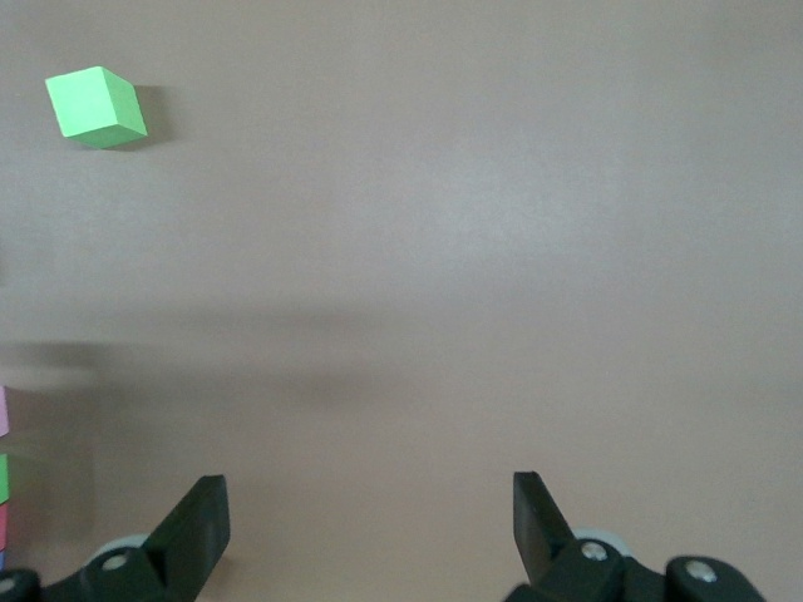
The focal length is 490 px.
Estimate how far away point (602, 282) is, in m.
0.57
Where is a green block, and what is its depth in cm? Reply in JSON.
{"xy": [95, 105], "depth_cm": 50.9}
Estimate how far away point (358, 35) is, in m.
0.55
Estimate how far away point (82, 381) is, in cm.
59.6
